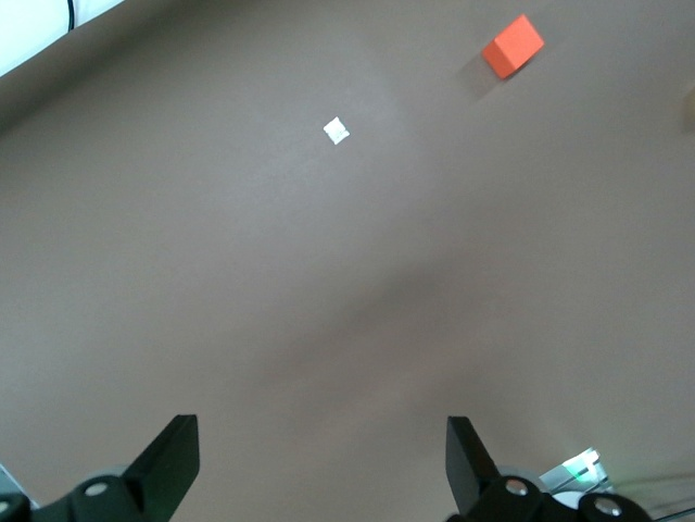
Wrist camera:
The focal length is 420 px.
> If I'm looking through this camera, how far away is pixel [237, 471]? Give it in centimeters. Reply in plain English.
Pixel [237, 471] has a depth from the camera of 64.9 cm.
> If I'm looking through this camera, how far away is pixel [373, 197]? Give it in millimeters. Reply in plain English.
In camera coordinates, pixel [373, 197] has a depth of 602 mm.
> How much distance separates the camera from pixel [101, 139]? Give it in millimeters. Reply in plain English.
Pixel [101, 139] sits 566 mm from the camera.
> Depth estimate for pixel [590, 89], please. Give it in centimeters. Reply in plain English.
Relative to the camera, pixel [590, 89] sits at a depth of 59.9 cm.
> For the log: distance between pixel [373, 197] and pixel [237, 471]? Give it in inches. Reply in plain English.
The distance from pixel [373, 197] to pixel [237, 471] is 18.4 in.
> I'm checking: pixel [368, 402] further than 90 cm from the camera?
no
